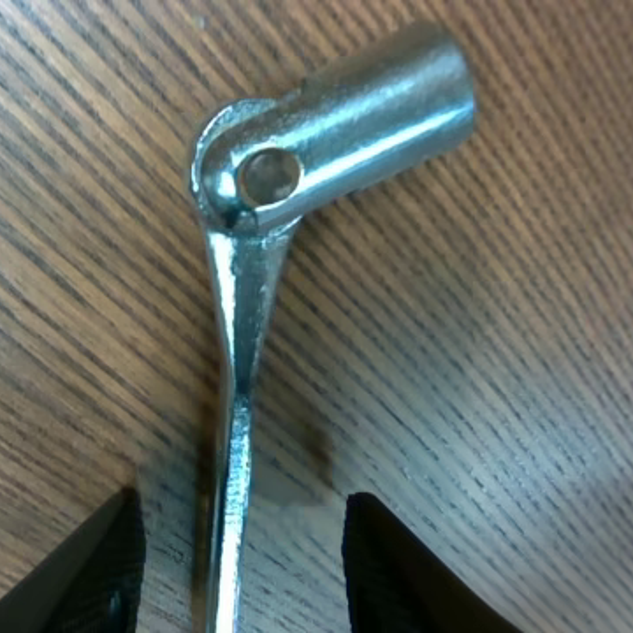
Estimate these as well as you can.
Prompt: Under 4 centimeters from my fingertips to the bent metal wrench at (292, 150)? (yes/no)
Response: No

